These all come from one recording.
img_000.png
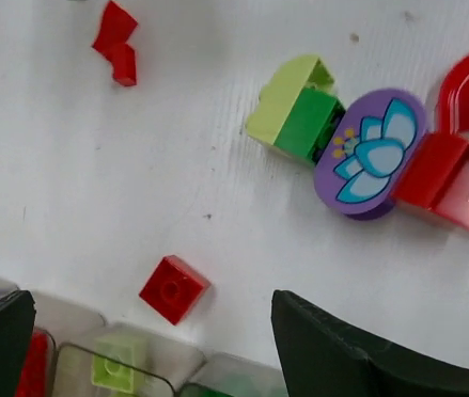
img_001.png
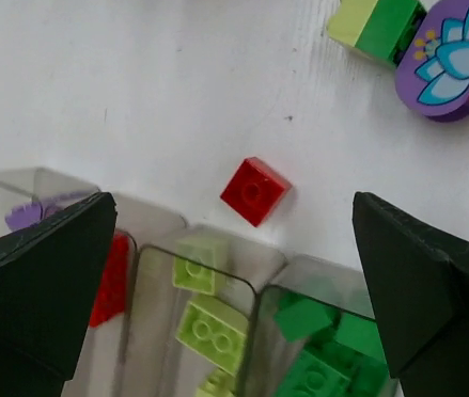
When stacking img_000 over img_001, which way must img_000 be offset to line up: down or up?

up

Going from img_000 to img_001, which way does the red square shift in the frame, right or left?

right

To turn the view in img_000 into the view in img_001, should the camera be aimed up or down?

down

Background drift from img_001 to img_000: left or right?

left

